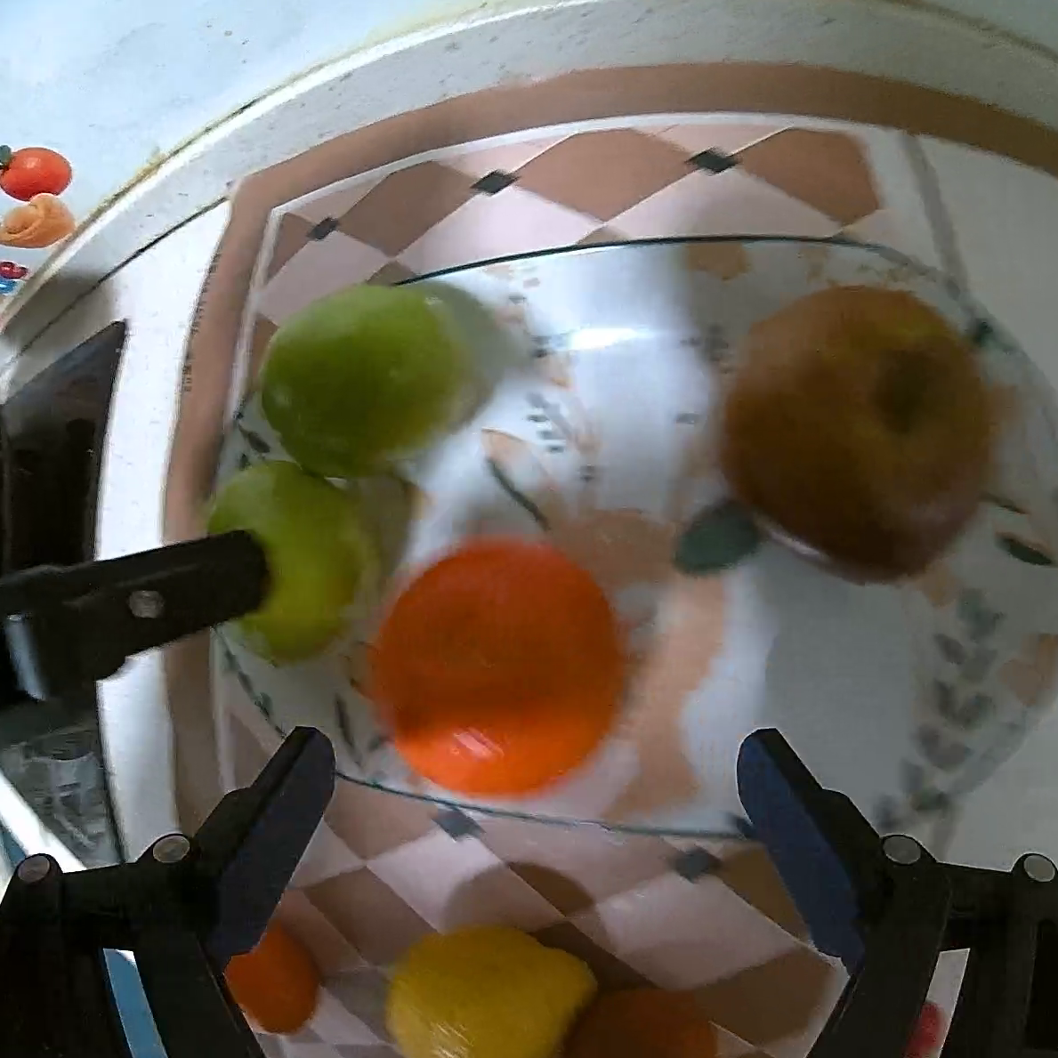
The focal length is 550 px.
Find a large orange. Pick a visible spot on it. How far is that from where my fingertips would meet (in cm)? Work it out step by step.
Where the fingertips would meet: at (538, 735), depth ≈ 12.9 cm
Large orange: at (495, 663), depth ≈ 11.1 cm
Forward = object depth - fingertip depth = 11.1 - 12.9 = -1.8 cm
Right of the fingertips ≈ -0.9 cm
Down from the fingertips ≈ -2.0 cm
Distance = √(forward² + right² + down²) = √((-1.8)² + (-0.9)² + (-2.0)²) = 2.8 cm
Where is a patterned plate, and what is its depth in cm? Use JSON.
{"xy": [905, 691], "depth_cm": 12.4}
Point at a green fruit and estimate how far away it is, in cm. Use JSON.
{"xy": [322, 554], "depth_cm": 14.4}
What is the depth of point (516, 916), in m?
0.173
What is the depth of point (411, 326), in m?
0.126
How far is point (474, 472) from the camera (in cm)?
16.6
